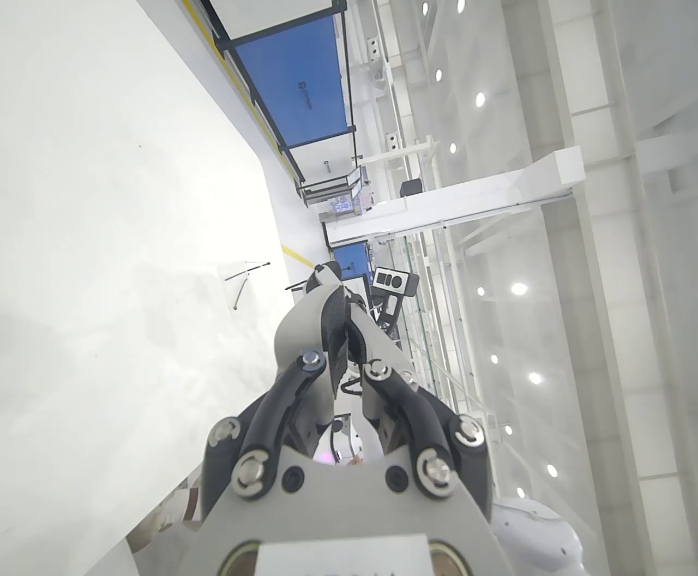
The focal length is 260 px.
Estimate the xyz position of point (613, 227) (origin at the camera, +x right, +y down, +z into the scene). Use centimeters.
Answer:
(219.2, -61.2, 193.3)

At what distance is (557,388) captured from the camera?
277.3 centimetres

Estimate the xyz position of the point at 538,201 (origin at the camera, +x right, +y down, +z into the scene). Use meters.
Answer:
(1.862, -0.962, 2.328)

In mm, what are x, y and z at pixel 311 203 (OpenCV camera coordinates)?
(-418, -1417, 3559)

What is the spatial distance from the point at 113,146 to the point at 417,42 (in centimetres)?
536.8

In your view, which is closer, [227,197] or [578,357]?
[227,197]

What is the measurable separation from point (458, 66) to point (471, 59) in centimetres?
25.9

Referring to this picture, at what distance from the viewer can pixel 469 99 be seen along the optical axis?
3.018 m

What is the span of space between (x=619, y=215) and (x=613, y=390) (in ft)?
4.802

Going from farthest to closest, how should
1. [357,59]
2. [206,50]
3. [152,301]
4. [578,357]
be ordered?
1. [357,59]
2. [578,357]
3. [206,50]
4. [152,301]

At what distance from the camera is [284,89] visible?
2.004m

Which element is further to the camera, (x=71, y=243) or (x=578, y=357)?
(x=578, y=357)

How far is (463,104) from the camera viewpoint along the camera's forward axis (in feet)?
10.332

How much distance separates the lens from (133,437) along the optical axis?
21.5 centimetres

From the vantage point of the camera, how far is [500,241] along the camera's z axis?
10.377 feet

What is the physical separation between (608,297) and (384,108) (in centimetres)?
383.0

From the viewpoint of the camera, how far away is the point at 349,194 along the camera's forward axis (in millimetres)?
3388

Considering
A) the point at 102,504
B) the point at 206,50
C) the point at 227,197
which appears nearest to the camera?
the point at 102,504

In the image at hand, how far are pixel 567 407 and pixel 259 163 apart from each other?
3.714 m

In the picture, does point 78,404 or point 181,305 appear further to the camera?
point 181,305

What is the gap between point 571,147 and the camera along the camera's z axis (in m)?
1.974

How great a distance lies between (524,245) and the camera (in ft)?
9.264

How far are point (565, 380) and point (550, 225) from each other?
165.5 centimetres
